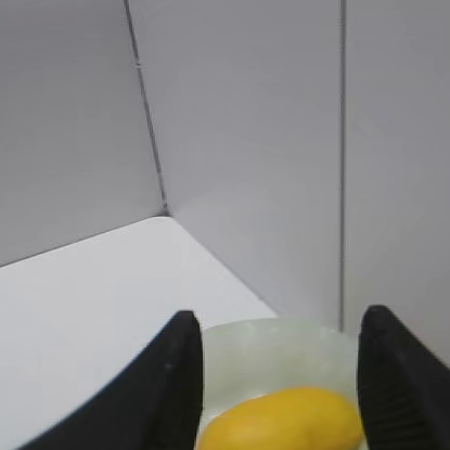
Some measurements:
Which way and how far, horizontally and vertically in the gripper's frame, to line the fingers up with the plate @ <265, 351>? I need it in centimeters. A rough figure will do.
left by 1, then down by 21

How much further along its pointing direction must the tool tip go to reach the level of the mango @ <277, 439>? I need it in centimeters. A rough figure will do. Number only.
18

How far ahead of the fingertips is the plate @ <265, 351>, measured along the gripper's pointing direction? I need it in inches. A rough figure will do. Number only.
11

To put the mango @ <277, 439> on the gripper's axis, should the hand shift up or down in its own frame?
down

